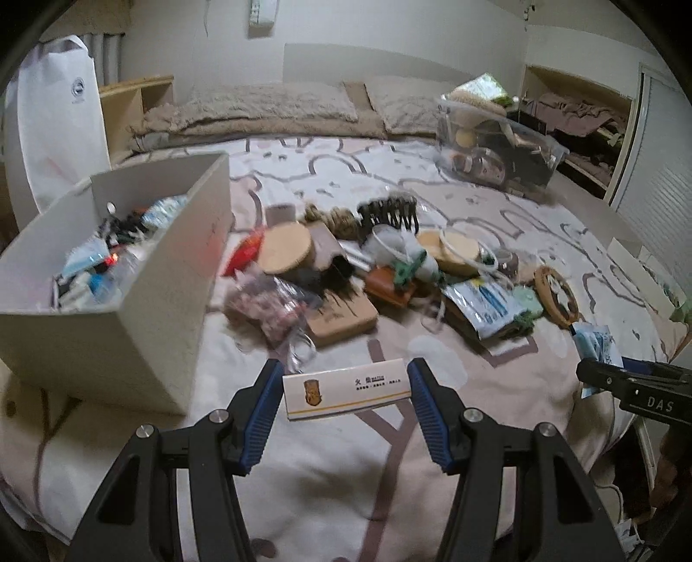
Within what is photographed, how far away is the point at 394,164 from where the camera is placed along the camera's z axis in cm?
60.4

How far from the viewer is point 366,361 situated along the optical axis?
0.701ft

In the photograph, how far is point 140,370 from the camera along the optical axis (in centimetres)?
11.6

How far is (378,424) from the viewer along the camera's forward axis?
0.173m

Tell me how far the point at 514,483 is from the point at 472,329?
0.512ft

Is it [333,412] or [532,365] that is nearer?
[333,412]

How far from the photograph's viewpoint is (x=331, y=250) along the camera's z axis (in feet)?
0.921

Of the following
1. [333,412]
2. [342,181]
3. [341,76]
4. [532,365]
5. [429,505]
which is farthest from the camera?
[341,76]

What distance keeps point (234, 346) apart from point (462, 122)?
0.687m

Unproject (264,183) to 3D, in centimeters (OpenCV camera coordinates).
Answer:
(-15.5, -22.4, 47.7)

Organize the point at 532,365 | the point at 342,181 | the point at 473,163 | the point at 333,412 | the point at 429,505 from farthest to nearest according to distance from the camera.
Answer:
the point at 473,163 → the point at 342,181 → the point at 532,365 → the point at 429,505 → the point at 333,412

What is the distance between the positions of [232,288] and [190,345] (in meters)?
0.064

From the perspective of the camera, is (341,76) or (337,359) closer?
(337,359)

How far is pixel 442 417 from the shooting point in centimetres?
7.5

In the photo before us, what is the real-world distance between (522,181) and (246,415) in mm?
800

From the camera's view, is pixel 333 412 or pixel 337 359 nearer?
pixel 333 412

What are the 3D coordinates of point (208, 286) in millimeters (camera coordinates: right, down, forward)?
(-137, -10, 246)

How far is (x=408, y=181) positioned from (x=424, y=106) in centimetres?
57.8

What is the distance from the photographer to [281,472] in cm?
14.1

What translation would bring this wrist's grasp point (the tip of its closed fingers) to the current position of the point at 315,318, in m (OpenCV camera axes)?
(-0.023, -0.016, 0.098)

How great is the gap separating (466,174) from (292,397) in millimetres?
695

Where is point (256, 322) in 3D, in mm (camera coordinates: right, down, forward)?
(-77, 23, 228)

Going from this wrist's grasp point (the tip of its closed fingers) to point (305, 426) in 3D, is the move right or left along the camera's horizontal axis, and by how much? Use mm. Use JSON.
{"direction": "left", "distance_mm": 26}

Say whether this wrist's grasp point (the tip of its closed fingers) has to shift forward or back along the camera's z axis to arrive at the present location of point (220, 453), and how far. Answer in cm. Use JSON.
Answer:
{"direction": "back", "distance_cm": 7.1}

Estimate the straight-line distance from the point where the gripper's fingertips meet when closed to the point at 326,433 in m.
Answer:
0.070

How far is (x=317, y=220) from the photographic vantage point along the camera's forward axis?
0.316 metres

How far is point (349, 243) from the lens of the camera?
336mm
